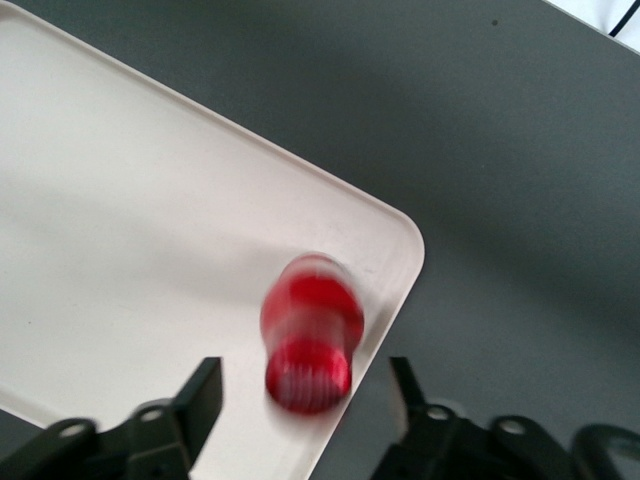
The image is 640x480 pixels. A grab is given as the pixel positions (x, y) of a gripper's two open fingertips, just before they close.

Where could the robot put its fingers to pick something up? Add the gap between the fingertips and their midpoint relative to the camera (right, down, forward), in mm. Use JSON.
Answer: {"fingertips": [[239, 344], [374, 331]], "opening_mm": 52, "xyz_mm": [-7, 37, 148]}

